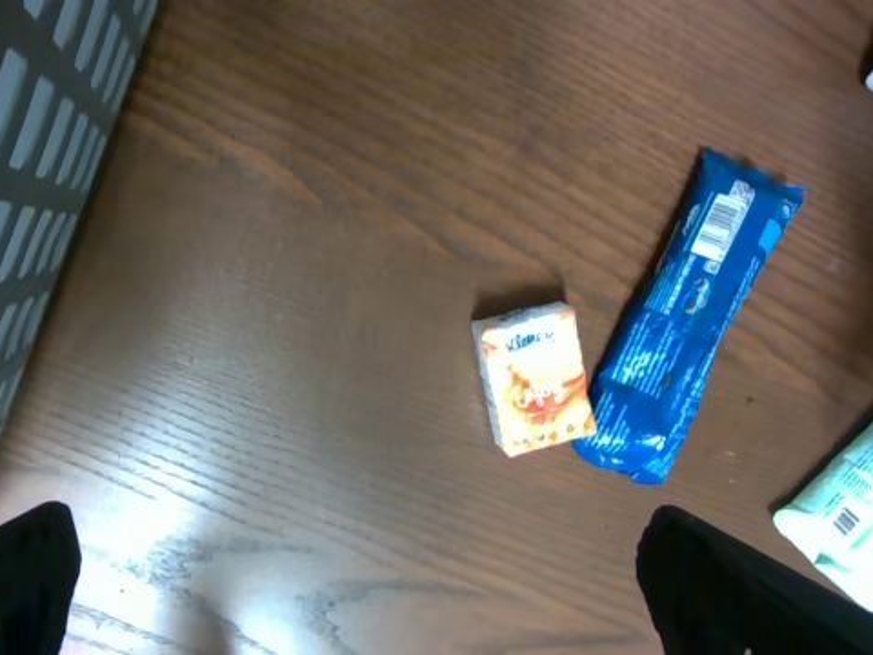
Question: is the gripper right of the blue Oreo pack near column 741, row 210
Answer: No

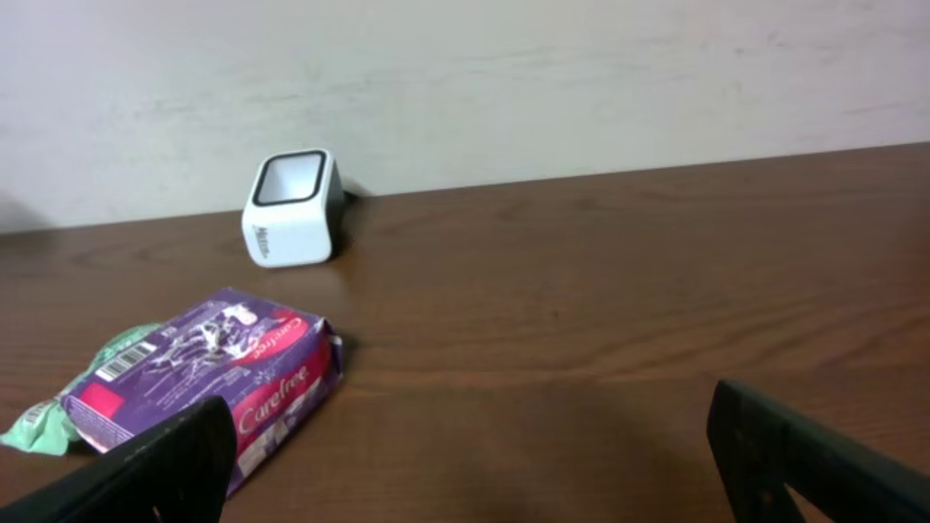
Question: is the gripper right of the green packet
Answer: Yes

